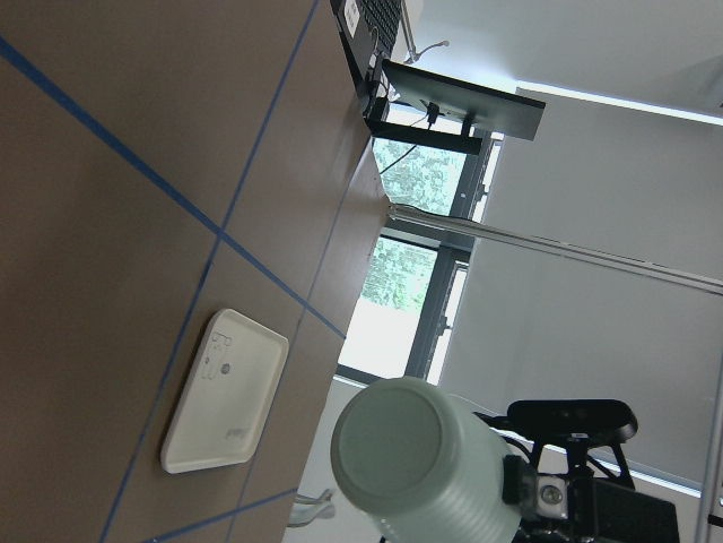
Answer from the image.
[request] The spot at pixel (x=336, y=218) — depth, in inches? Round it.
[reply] Roughly 43 inches.
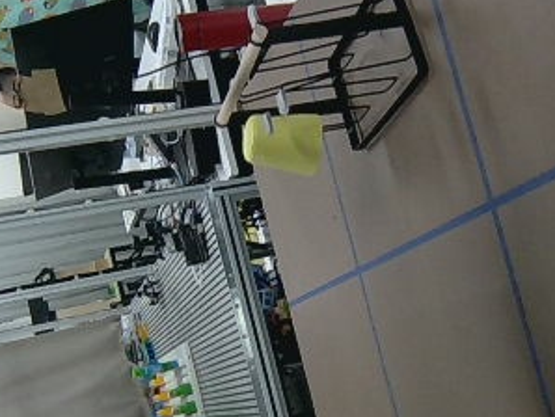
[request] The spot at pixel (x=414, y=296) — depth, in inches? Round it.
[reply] Roughly 42 inches.
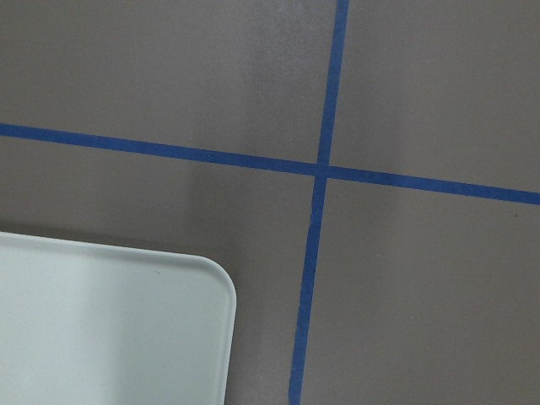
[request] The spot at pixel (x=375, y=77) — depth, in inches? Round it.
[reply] Roughly 13 inches.
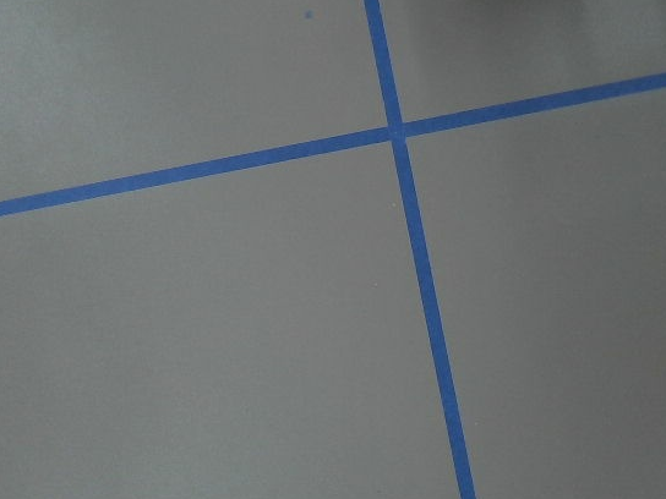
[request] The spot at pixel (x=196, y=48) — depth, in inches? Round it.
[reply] Roughly 16 inches.
